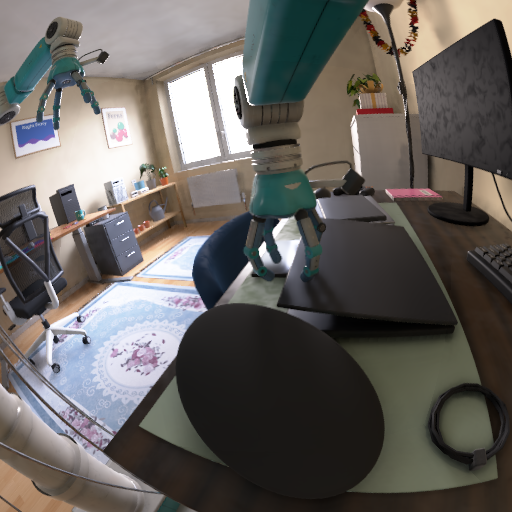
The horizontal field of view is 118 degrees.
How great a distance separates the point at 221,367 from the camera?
184mm

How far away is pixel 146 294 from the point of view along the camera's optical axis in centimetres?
199.7

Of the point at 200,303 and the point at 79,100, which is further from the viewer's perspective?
the point at 79,100

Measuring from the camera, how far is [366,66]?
6.810ft

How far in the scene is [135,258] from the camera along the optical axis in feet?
8.609

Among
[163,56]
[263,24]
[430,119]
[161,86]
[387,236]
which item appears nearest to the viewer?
[263,24]

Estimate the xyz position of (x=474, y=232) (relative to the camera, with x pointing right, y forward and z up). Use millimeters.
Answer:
(526, 435, 57)

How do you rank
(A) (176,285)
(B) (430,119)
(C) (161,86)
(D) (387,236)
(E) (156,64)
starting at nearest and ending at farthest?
(D) (387,236)
(B) (430,119)
(A) (176,285)
(E) (156,64)
(C) (161,86)

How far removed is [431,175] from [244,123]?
134.6 cm

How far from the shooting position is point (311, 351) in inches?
7.30

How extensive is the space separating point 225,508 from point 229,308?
0.663 feet

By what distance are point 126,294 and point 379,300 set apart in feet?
7.379

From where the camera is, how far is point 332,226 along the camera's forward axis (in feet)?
1.593

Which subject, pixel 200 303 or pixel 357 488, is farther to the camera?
pixel 200 303

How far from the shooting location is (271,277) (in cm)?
31.9

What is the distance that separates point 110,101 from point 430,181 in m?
3.714

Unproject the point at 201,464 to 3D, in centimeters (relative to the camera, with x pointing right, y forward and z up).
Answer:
(-4.7, 16.0, -18.1)

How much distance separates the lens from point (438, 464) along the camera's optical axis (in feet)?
0.357

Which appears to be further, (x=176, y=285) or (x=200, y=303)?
(x=176, y=285)

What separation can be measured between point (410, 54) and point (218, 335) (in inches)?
67.22

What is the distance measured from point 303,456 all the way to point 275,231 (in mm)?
565

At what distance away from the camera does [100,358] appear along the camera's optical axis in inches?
51.40

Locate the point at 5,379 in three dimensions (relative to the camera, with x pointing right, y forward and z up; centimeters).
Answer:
(-190.4, 102.3, -93.9)
